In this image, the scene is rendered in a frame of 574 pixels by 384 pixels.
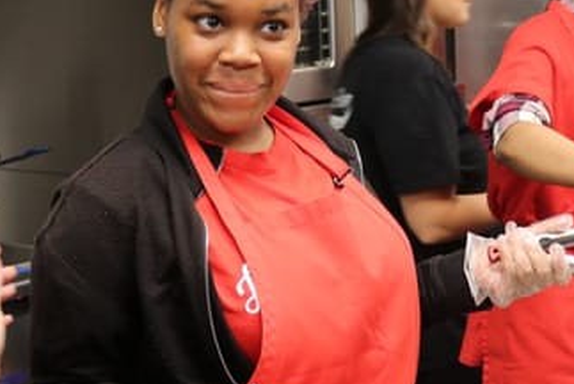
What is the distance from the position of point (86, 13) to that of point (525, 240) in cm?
214

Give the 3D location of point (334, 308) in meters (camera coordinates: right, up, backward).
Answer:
(0.06, -0.15, -1.66)

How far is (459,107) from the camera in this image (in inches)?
124

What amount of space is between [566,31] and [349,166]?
109 cm

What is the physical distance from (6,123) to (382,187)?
4.45 ft

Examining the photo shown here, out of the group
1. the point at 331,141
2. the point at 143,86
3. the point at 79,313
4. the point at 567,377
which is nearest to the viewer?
the point at 79,313

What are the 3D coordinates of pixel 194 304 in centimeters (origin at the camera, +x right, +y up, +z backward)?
(-11, -14, -157)

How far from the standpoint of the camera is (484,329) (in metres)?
2.83

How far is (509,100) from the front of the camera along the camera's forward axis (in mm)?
2669

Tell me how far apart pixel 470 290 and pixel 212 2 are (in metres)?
0.60

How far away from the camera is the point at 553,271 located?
71.0 inches

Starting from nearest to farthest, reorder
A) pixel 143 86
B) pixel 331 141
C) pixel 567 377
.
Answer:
pixel 331 141 < pixel 567 377 < pixel 143 86

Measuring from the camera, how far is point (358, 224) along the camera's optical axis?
176 centimetres

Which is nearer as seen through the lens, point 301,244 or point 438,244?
point 301,244

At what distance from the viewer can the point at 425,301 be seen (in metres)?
1.91

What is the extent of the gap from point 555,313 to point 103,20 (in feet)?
5.33

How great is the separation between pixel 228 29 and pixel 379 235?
36 cm

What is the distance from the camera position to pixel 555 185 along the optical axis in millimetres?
2622

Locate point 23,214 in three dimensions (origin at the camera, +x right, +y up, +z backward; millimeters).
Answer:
(-809, -68, -4006)

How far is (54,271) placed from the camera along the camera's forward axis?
158 centimetres

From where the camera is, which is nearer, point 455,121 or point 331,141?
point 331,141

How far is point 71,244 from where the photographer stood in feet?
5.17

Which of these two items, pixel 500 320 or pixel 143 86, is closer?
pixel 500 320
